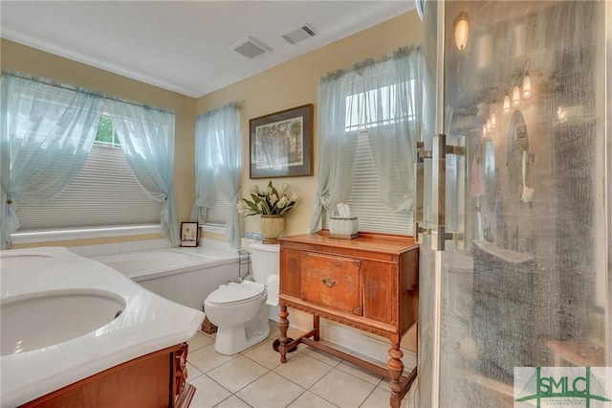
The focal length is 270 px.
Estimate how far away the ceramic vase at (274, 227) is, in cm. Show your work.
Endpoints: (272, 215), (272, 243)
Real span ≈ 26.0 cm
Span in pixels = 243 − 215 = 28 px
Depth = focal length × real span / span in pixels = 270 × 26.0 / 28 = 250.7 cm
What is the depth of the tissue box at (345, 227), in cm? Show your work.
Endpoints: (328, 227), (358, 227)
Real span ≈ 21.1 cm
Span in pixels = 358 − 328 = 30 px
Depth = focal length × real span / span in pixels = 270 × 21.1 / 30 = 189.9 cm
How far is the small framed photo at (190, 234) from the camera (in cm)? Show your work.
Endpoints: (189, 221), (189, 247)
Real span ≈ 31.9 cm
Span in pixels = 247 − 221 = 26 px
Depth = focal length × real span / span in pixels = 270 × 31.9 / 26 = 331.3 cm
